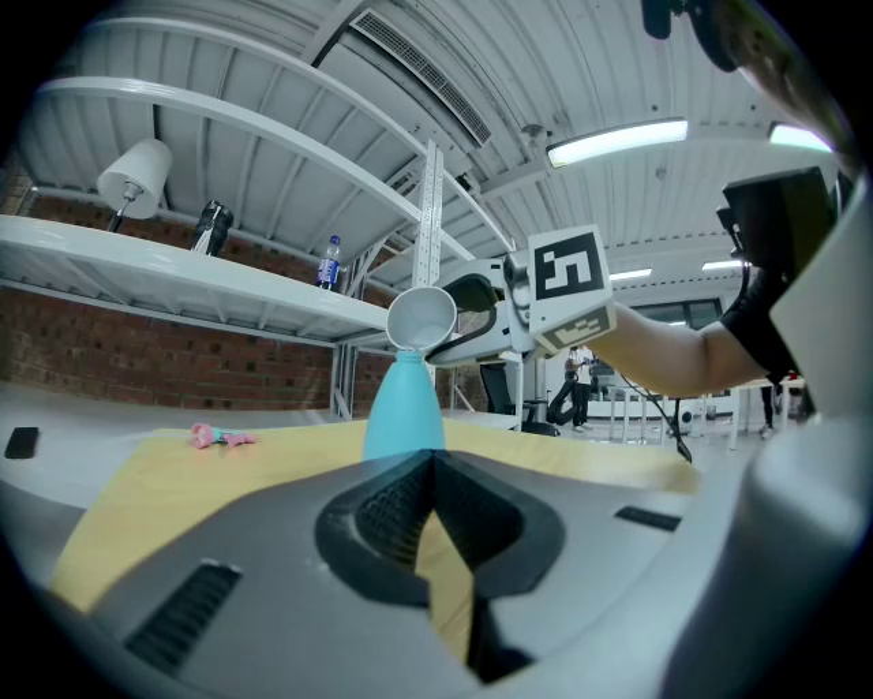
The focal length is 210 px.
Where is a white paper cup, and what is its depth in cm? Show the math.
Pixel: (423, 314)
Edges: (388, 319), (454, 319)
Size in pixels = 454 - 388 = 66 px
Real size ≈ 7.3 cm
Depth = focal length × real size / size in pixels = 210 × 7.3 / 66 = 23.2 cm
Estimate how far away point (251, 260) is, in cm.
73.0
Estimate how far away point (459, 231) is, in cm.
127.9
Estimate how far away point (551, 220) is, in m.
2.208
